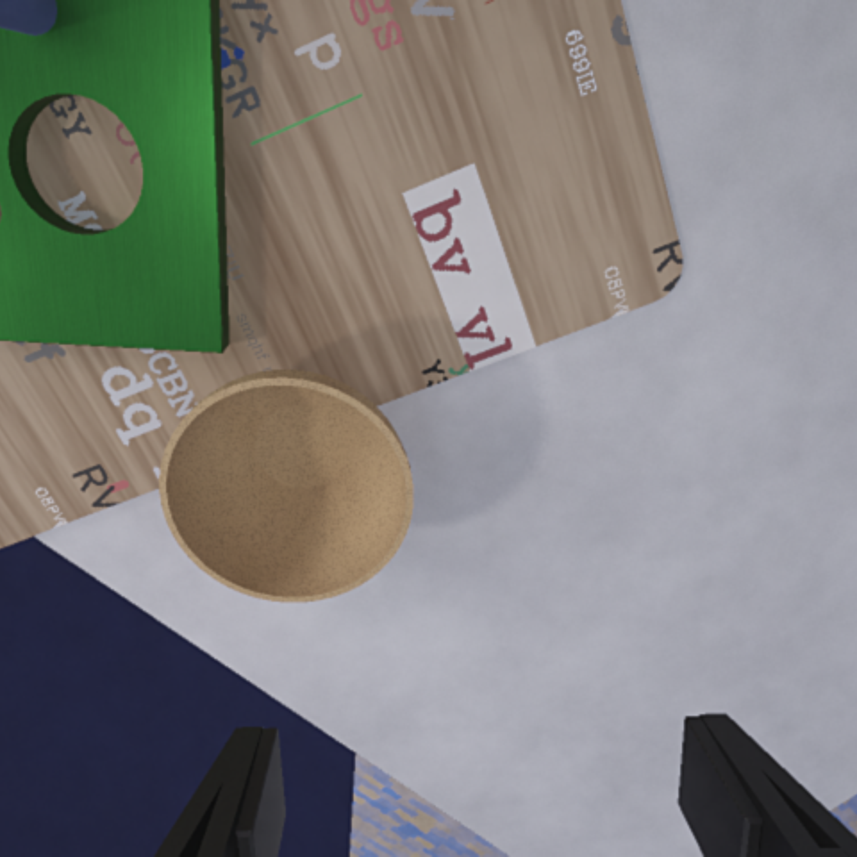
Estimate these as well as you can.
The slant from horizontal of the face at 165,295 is 0 deg.
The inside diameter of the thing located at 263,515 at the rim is 102 mm.
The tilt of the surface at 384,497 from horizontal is 61 deg.
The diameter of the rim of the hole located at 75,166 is 54 mm.
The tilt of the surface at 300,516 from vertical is 45 deg.
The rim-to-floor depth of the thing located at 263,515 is 51 mm.
